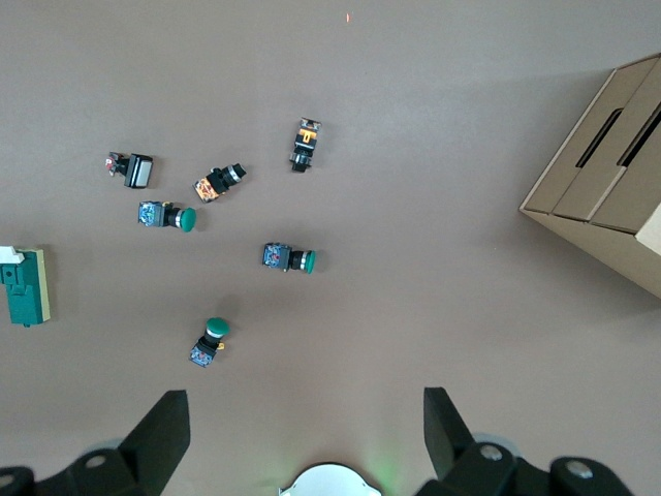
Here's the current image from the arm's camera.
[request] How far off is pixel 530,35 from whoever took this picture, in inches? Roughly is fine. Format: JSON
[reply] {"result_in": 23}
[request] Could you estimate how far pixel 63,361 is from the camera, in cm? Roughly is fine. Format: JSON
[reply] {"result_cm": 68}
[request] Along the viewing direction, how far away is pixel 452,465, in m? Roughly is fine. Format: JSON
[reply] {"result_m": 0.11}
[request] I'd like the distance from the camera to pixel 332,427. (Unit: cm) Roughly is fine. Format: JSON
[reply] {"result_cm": 71}
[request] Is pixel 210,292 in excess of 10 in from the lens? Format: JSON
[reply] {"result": true}
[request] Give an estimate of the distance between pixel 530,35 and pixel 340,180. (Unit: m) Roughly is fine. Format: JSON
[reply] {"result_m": 0.34}
